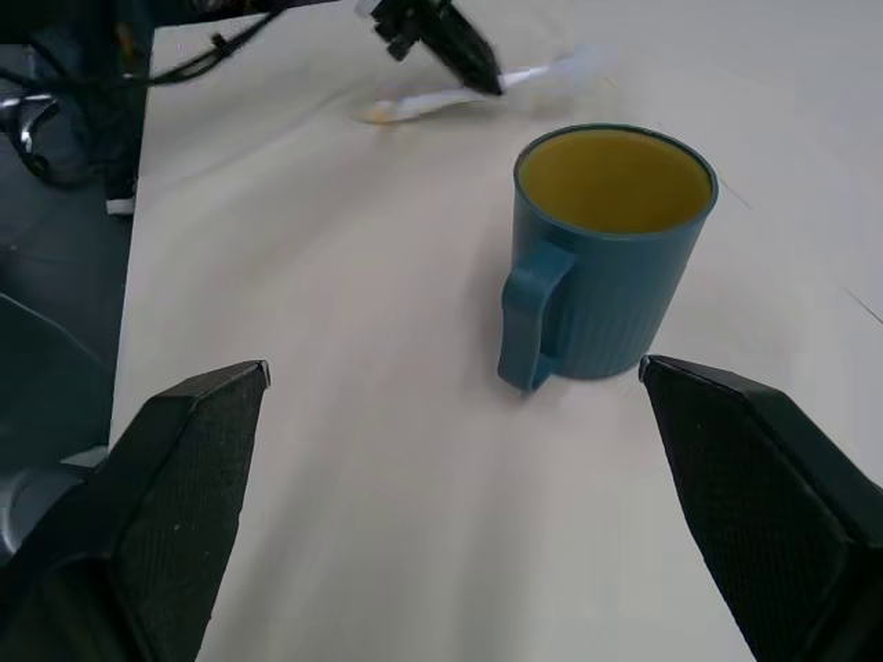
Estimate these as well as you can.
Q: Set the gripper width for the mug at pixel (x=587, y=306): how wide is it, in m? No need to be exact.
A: 0.07 m.
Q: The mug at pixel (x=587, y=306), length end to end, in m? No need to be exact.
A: 0.11 m.
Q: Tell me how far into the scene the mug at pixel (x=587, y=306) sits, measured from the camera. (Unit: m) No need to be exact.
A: 0.22 m.
